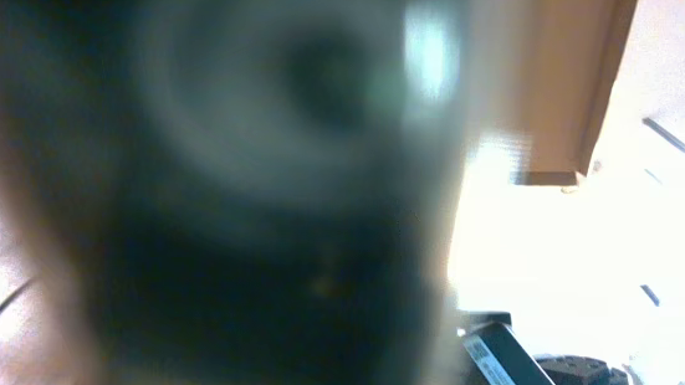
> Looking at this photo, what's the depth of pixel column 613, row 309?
258.0 cm
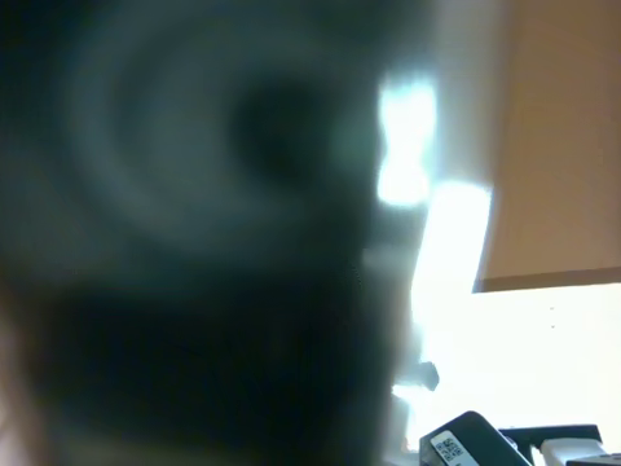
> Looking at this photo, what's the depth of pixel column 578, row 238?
89.3 cm
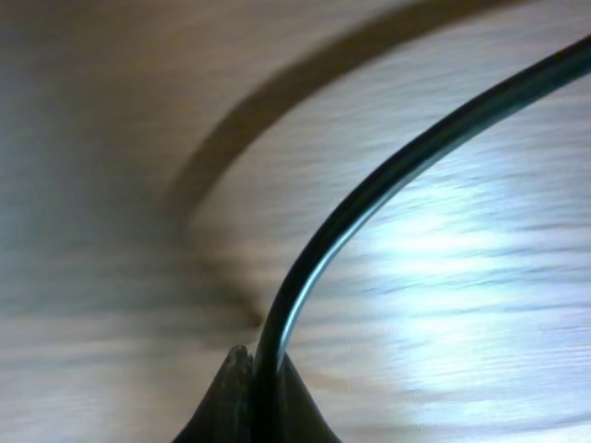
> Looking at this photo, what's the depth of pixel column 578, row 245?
9.6 cm
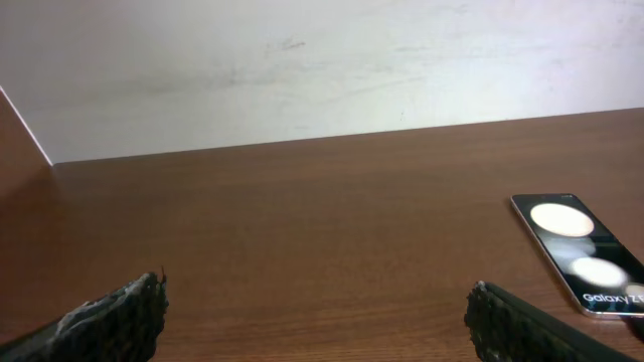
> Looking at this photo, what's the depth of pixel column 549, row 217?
35.6 cm
